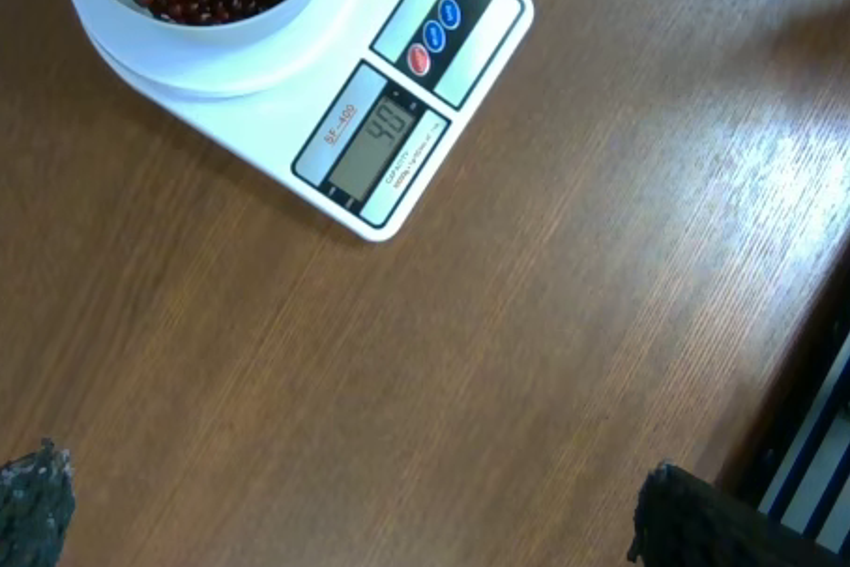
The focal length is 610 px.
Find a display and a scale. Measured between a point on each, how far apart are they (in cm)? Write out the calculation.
Display: at (390, 120), depth ≈ 30.8 cm
Scale: at (339, 100), depth ≈ 30.4 cm
Offset across the image ≈ 2.7 cm
Depth offset = 30.8 − 30.4 = 0.4 cm
Straight-line distance = √(offset across the image² + depth offset²) = √(2.7² + 0.4²) = 2.7 cm
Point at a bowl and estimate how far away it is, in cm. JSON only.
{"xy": [274, 17], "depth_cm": 25.5}
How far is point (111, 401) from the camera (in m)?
0.317
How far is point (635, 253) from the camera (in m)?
0.326
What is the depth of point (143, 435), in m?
0.317
